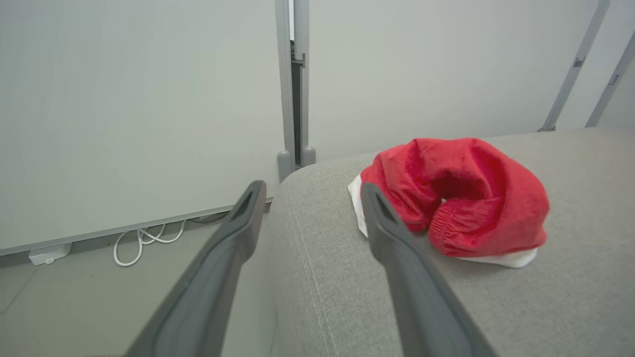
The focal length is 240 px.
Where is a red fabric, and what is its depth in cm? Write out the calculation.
Position in the image: (486, 223)
Endpoints: (429, 239), (495, 148)
Size in the image = sqrt((495 - 429)^2 + (239 - 148)^2) = 112 px
Actual size ≈ 9.5 cm
Depth = focal length * actual size / size in the image = 240 * 9.5 / 112 = 20.4 cm
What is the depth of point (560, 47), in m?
0.794
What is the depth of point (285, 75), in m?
0.612
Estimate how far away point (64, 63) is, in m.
0.458
